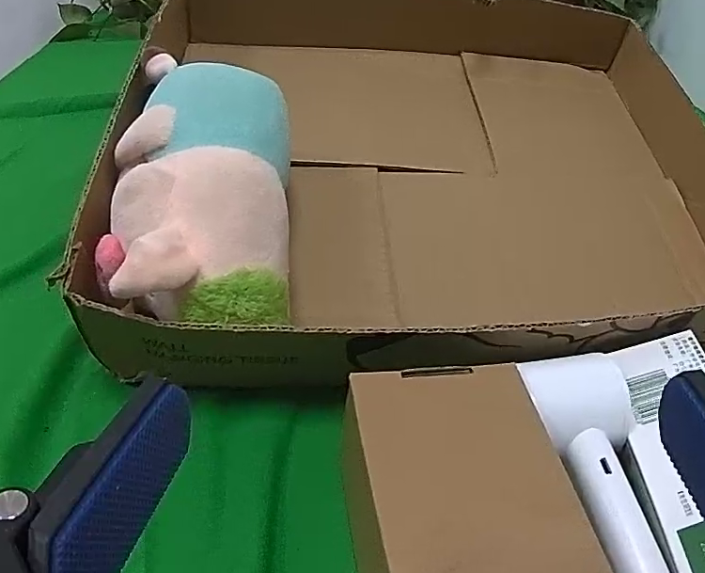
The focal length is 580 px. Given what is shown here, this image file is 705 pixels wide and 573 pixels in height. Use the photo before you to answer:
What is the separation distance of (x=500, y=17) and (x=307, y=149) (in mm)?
245

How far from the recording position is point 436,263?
0.374m

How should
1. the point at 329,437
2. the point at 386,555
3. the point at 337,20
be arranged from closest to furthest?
the point at 386,555, the point at 329,437, the point at 337,20

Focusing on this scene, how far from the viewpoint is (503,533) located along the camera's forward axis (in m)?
0.195

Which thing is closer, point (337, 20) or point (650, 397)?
point (650, 397)

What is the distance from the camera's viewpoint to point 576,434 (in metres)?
0.258

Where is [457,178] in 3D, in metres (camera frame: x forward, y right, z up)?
(0.426, 0.079, 0.081)

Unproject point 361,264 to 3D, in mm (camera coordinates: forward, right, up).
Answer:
(369, 6, 14)

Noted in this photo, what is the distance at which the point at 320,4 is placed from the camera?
1.622 feet

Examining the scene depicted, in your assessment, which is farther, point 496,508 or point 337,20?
point 337,20

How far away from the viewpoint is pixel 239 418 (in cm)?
30.0

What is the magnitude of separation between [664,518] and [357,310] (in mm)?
208

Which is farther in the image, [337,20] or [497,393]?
[337,20]

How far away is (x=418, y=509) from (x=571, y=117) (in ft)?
1.346

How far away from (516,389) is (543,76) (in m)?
0.390

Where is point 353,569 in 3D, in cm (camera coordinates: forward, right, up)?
(23.8, -0.3, -12.8)

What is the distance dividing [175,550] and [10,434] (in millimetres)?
109

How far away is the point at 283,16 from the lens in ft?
1.648

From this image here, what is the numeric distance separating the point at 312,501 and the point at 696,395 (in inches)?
7.78

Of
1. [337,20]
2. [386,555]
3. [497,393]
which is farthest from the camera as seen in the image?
[337,20]

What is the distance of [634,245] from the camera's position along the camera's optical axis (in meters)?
0.398

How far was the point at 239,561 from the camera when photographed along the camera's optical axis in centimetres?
23.6

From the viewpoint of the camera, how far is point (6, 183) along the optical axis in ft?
1.497
